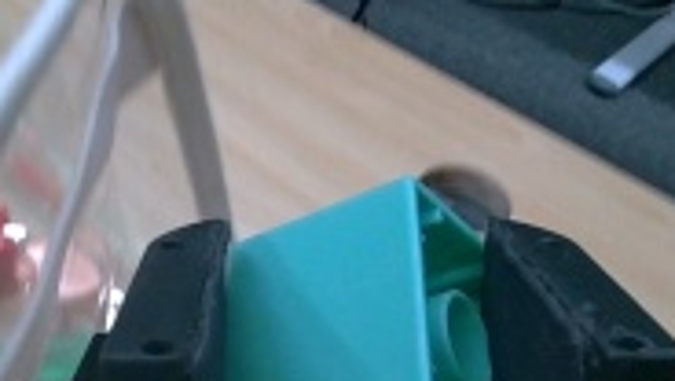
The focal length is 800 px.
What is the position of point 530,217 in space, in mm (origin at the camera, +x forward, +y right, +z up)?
(412, 97, -14)

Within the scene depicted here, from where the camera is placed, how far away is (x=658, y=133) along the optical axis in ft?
5.273

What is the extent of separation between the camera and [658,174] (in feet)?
4.985

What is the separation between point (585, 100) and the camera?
165.1 cm

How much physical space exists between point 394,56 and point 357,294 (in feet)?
1.354

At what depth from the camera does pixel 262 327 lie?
0.099m

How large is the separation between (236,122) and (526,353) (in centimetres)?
35.2

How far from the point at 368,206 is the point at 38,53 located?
2.48 inches

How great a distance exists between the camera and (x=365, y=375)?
88 millimetres

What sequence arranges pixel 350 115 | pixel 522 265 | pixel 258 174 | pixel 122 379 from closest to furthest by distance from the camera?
pixel 122 379 < pixel 522 265 < pixel 258 174 < pixel 350 115

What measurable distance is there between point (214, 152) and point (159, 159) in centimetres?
18.2

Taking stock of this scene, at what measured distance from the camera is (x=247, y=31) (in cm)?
49.0

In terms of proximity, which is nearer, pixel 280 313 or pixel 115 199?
pixel 280 313

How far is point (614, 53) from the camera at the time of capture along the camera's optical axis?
179.7cm

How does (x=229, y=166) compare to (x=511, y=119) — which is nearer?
(x=229, y=166)

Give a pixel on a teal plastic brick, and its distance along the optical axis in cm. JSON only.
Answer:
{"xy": [346, 346], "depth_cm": 9.1}

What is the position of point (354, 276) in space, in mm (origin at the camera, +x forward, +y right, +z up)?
(94, 2, -10)

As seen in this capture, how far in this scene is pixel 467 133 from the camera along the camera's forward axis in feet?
1.484
